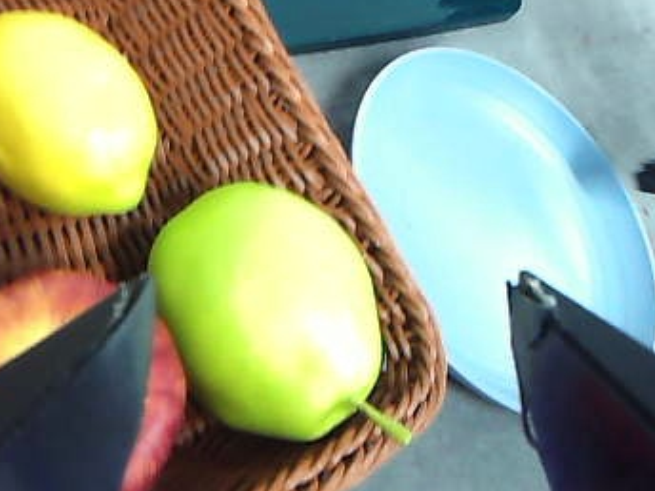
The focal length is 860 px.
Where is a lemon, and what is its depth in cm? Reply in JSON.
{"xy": [56, 109], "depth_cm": 27.5}
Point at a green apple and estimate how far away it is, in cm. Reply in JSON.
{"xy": [267, 294], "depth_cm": 26.3}
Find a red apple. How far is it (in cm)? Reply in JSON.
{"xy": [4, 322], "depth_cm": 21.9}
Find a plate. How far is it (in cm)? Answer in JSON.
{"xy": [492, 185], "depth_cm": 47.4}
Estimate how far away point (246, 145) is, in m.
0.340
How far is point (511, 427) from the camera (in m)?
0.395
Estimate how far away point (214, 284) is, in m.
0.264
